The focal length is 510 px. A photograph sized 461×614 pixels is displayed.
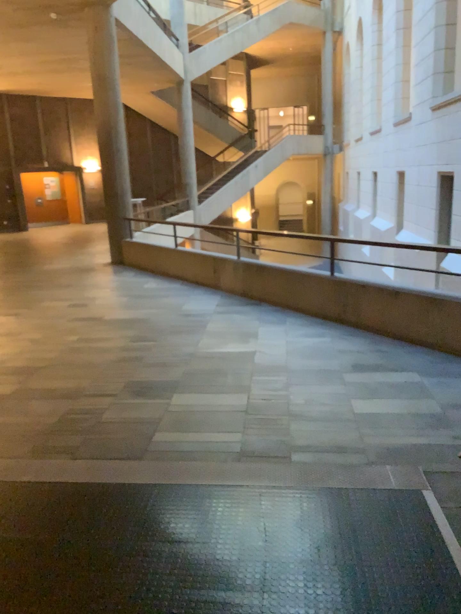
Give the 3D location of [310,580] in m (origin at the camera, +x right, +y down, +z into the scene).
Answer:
(0.32, 1.13, 2.08)

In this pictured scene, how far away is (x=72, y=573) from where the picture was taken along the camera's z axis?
2168mm

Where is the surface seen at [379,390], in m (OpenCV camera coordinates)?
(1.15, 0.69, 3.94)

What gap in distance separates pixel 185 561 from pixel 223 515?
0.36 m

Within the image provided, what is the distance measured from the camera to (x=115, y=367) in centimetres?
466

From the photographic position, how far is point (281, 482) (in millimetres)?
2801

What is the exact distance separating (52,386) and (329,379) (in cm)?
228

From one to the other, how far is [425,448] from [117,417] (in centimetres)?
207

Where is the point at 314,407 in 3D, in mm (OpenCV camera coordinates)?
(613, 776, 3713)

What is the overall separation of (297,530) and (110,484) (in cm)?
107

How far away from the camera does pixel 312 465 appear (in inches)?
117

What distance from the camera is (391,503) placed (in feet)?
8.40

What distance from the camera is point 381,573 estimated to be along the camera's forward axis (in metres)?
2.10

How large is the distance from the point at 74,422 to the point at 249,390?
4.36 ft

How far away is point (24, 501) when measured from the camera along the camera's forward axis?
8.91 ft

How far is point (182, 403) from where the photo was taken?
12.7 ft

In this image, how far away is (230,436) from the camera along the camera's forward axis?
11.0 feet
